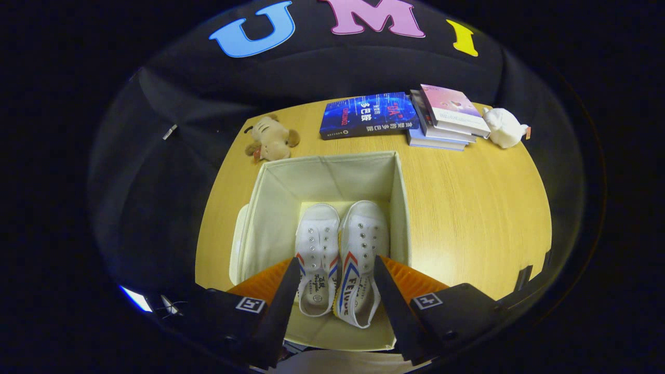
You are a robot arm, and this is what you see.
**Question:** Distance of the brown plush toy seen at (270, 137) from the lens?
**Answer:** 451mm

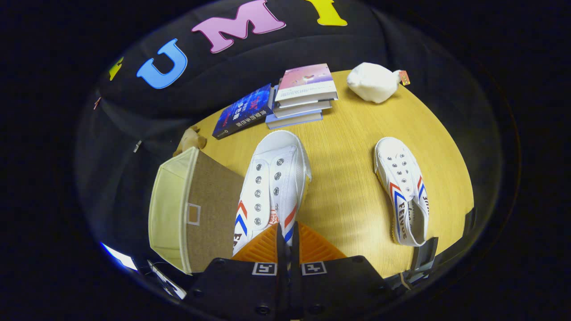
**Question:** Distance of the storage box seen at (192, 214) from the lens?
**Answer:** 188mm

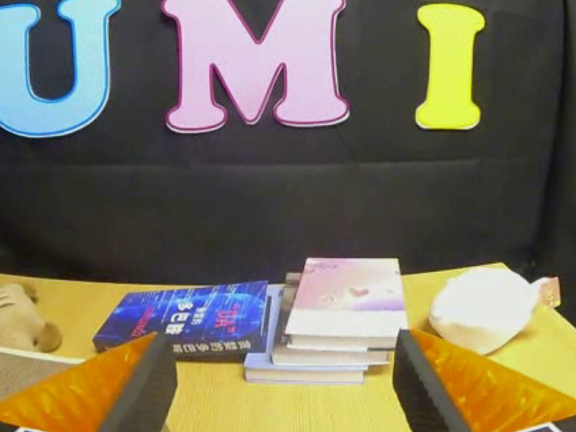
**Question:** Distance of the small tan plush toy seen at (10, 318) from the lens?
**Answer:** 623mm

